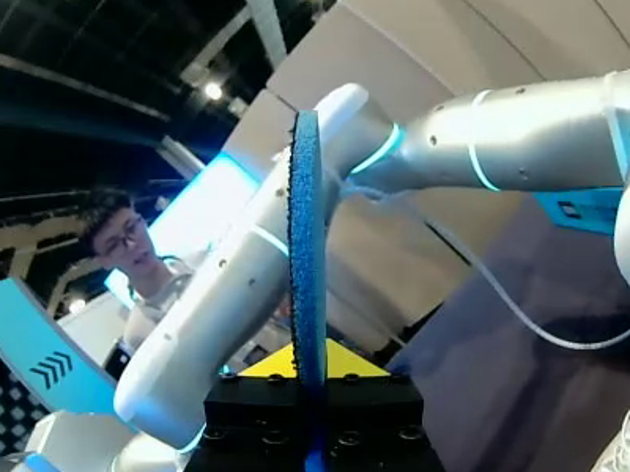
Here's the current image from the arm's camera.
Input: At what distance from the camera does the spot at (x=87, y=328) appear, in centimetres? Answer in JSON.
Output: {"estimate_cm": 309.0}
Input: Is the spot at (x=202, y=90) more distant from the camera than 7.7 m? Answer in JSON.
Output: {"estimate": false}
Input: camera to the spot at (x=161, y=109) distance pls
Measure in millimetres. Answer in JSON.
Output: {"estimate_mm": 5762}
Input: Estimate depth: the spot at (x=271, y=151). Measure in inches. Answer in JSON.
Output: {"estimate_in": 77.0}
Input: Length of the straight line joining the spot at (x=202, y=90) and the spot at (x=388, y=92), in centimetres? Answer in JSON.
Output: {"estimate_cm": 555.7}
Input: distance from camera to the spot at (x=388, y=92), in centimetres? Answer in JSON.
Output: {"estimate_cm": 171.7}
